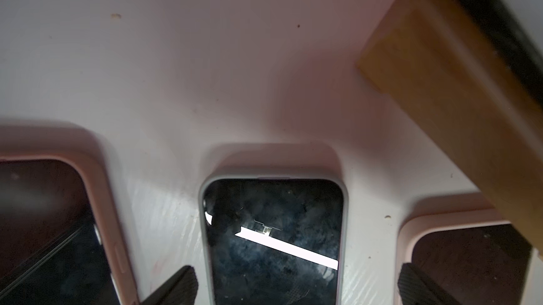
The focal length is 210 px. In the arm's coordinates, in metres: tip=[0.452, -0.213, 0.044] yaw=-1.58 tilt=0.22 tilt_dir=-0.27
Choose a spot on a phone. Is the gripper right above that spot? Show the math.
Phone: at (274, 220)
Going straight down, the gripper lands at: (296, 238)
Offset right in the picture ≈ -0.012 m
Offset up in the picture ≈ 0.011 m
Picture right, in the arm's axes = (cos(yaw), sin(yaw)) = (cos(-1.58), sin(-1.58)) = (-0.009, -1.000)
Picture up, in the arm's axes = (-sin(yaw), cos(yaw)) = (1.000, -0.009)
Move = offset right * picture right + offset up * picture up = -0.012 * (-0.009, -1.000) + 0.011 * (1.000, -0.009) = (0.011, 0.012) m
Target = tip + move = (0.452, -0.213) + (0.011, 0.012) = (0.463, -0.201) m
Distance to move = sqrt(0.011^2 + 0.012^2) = 0.016 m
Lined up (within 0.02 m)? 0.016 < 0.02, so yes
